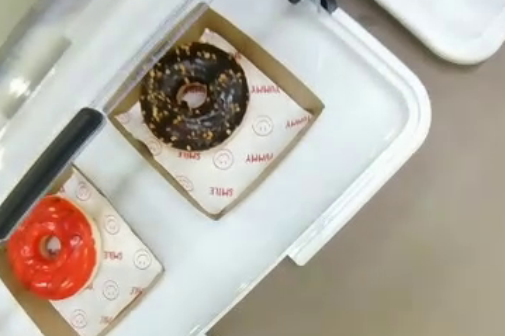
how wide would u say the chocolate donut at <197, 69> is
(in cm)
9
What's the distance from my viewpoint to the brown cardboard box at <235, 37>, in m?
0.41
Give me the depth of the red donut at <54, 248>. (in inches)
18
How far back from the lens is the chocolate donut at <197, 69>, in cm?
41
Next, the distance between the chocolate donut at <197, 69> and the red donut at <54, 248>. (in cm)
21
